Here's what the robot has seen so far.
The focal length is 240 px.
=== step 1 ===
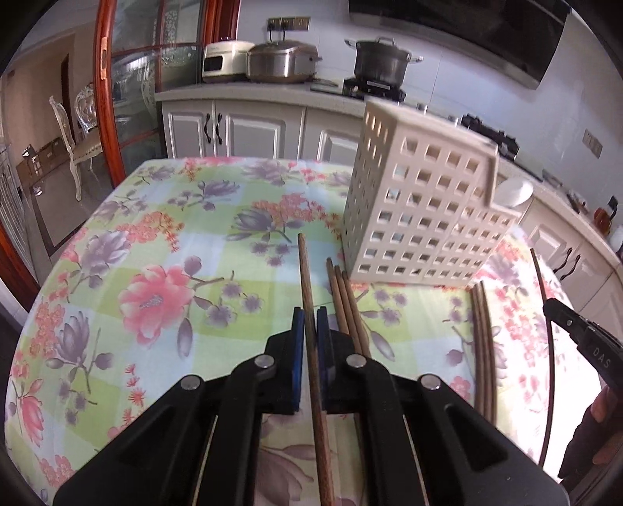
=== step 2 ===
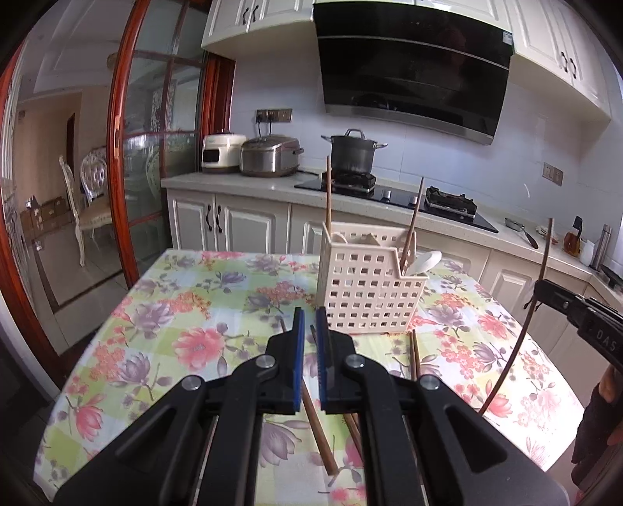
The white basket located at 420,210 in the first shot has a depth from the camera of 15.7 cm.
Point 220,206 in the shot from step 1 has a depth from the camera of 27.9 cm.
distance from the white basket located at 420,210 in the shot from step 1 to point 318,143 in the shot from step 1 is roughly 62.1 cm
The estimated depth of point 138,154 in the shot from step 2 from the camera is 100.9 cm.
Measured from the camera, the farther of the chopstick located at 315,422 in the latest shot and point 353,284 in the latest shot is point 353,284 in the latest shot.
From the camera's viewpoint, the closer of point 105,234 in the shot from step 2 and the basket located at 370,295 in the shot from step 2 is the basket located at 370,295 in the shot from step 2.
